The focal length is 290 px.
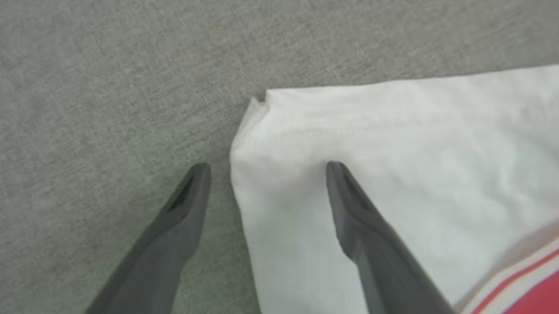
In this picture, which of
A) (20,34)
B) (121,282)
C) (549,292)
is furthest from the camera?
(549,292)

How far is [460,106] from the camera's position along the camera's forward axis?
0.365 feet

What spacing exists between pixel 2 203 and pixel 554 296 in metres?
0.226

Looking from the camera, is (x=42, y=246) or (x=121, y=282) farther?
(x=42, y=246)

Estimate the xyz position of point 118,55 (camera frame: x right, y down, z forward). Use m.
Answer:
(-0.061, -0.039, 0.104)

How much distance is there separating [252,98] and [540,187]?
0.367 feet

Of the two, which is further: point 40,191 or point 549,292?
point 549,292

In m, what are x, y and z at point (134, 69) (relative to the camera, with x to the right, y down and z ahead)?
(-0.054, -0.033, 0.105)

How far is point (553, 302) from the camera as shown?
0.411ft

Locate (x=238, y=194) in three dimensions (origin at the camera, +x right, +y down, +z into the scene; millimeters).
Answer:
(-15, 14, 107)

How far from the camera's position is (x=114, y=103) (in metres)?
0.104

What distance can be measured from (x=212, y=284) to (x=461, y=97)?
0.383 feet

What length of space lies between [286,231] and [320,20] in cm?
8.0

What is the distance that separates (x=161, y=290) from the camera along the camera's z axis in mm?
66

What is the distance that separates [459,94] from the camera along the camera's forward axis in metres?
0.111

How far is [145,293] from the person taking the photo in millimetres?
61

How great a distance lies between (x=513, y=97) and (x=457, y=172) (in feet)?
0.117

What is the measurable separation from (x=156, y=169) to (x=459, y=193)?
0.113m

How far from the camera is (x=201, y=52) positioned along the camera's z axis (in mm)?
106

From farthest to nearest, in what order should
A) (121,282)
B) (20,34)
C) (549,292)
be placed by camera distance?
(549,292)
(20,34)
(121,282)

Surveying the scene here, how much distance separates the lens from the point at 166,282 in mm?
69

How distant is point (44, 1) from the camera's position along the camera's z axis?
0.340 ft
